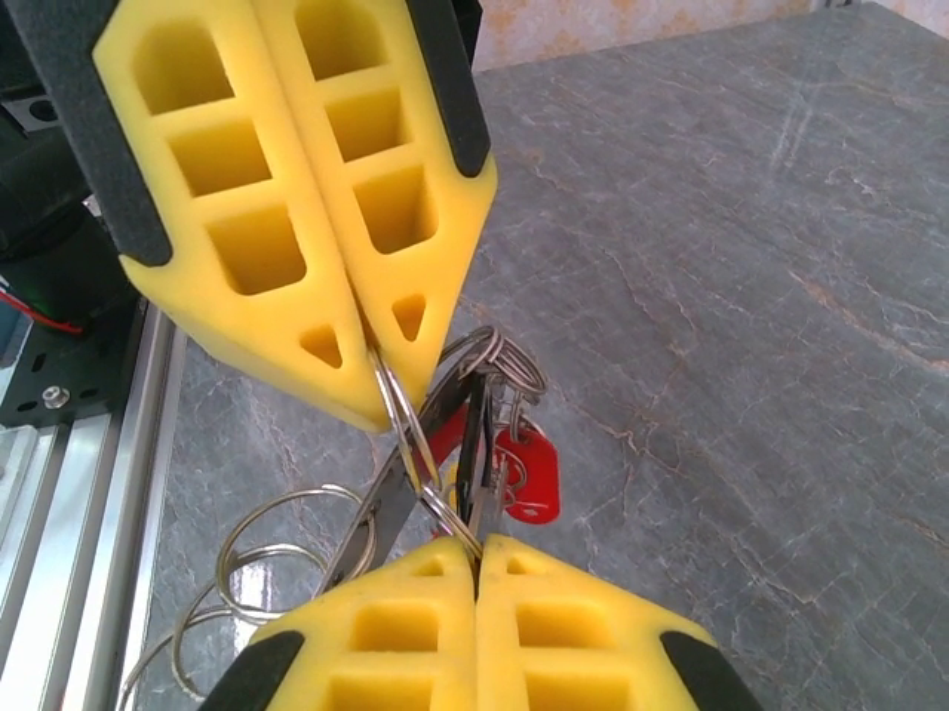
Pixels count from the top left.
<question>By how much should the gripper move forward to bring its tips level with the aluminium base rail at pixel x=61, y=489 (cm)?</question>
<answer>17.6 centimeters.</answer>
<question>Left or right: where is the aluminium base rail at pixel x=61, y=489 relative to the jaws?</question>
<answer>Left.</answer>
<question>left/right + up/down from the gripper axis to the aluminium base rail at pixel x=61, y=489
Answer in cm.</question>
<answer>Left 22.5 centimeters, then down 12.9 centimeters.</answer>
